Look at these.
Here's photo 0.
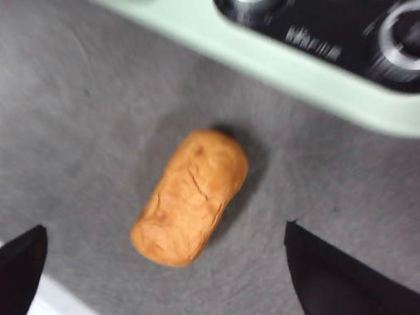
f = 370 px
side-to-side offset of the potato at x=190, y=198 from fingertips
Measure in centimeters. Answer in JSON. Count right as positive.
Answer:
{"right_cm": 1.4}
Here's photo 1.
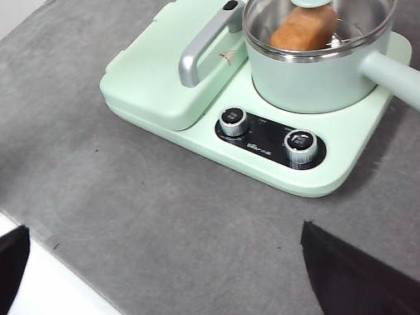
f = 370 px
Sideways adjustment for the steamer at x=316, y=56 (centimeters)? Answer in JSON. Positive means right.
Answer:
{"right_cm": 14.9}
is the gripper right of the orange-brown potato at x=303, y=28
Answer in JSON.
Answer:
{"result": false}
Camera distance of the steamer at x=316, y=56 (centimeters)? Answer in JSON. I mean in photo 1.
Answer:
{"result_cm": 37.2}
